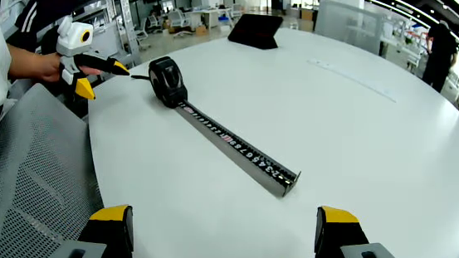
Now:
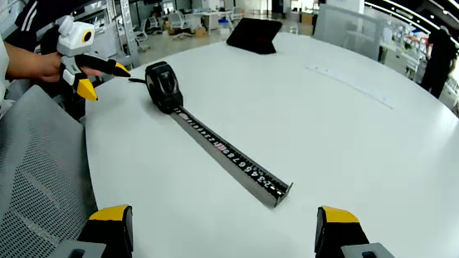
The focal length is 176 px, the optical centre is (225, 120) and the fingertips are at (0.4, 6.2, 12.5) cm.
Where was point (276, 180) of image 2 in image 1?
[284, 169]
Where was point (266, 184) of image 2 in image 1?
[274, 174]
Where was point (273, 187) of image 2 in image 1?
[281, 177]
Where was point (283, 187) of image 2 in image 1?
[291, 177]
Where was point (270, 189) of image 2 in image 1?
[278, 178]
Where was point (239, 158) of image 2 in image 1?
[246, 148]
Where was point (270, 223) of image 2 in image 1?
[275, 215]
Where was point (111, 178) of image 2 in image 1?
[117, 174]
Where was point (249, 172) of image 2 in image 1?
[257, 163]
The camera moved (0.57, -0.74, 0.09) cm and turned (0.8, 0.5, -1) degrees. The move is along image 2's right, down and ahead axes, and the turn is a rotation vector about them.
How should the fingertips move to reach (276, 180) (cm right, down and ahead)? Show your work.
Match in image 1: (284, 169)
Lens distortion: small
Corrected for the turn = (284, 169) rotated by (-0.8, -0.5, 1) degrees = (282, 173)
Disparity in y = 173 - 180 = -7 px, too small to triangulate
Estimated depth ~ 17.8 cm
Right of the camera ~ 5.5 cm
Down from the camera ~ 6.5 cm
From the fingertips = (right, down, depth) - fingertips = (5.5, 6.5, 17.8) - (0.4, 6.2, 12.5) = (5.1, 0.3, 5.3) cm
Between the fingers? no
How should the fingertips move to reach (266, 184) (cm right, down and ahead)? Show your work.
Match in image 1: (274, 174)
Lens distortion: small
Corrected for the turn = (274, 174) rotated by (-0.8, -0.5, 1) degrees = (272, 177)
Disparity in y = 177 - 184 = -7 px, too small to triangulate
Estimated depth ~ 17.7 cm
Right of the camera ~ 4.4 cm
Down from the camera ~ 6.9 cm
From the fingertips = (right, down, depth) - fingertips = (4.4, 6.9, 17.7) - (0.4, 6.2, 12.5) = (4.0, 0.7, 5.2) cm
Between the fingers? no
